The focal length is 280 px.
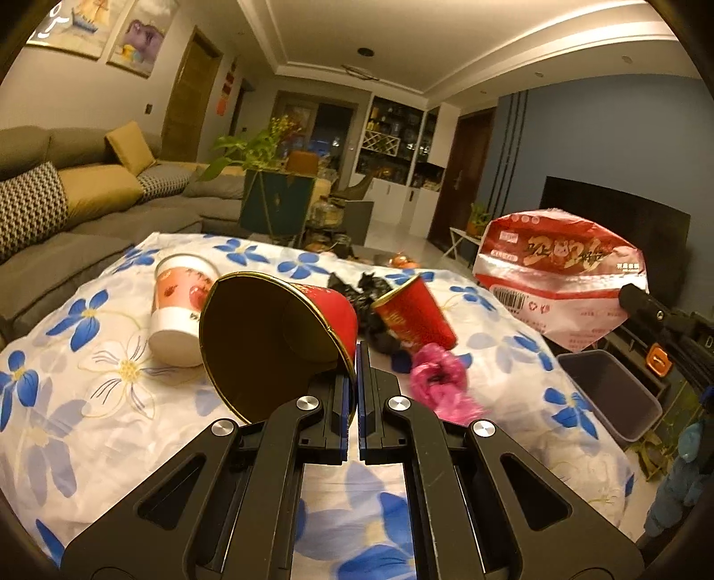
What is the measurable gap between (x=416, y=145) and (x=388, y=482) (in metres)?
5.199

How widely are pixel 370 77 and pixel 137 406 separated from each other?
162.57 inches

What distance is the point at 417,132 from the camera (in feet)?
14.506

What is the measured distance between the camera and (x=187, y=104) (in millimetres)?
2104

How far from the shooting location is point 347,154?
4.543 metres

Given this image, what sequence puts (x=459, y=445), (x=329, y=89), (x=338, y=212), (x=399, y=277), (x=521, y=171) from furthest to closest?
(x=329, y=89)
(x=521, y=171)
(x=338, y=212)
(x=399, y=277)
(x=459, y=445)

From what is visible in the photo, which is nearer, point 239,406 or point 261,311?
point 239,406

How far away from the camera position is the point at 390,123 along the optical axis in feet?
14.287

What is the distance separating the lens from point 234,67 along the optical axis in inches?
106.70

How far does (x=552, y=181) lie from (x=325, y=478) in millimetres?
2573

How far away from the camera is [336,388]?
0.289ft

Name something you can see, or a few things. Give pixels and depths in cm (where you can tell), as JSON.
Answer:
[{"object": "red paper cup", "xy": [277, 339], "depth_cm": 15.1}, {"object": "bin", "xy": [611, 393]}, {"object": "flowered cloth", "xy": [89, 402]}, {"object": "pink wad", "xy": [441, 384], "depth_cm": 21.4}]

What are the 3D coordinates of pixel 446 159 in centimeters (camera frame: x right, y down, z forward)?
(155.7, -213.6, 408.4)

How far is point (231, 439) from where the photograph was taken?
0.198 ft

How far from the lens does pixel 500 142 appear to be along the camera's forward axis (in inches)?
106.83

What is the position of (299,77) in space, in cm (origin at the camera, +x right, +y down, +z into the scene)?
(-96.4, -367.2, 369.8)

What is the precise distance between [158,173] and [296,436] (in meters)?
2.084

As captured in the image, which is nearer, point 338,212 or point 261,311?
point 261,311
